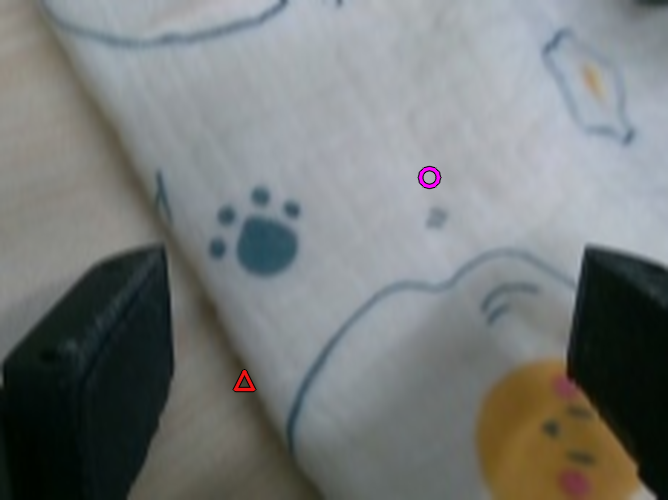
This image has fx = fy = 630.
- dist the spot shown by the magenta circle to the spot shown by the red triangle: 5.1 cm
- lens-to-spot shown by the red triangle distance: 11.0 cm
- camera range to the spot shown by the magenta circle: 12.0 cm
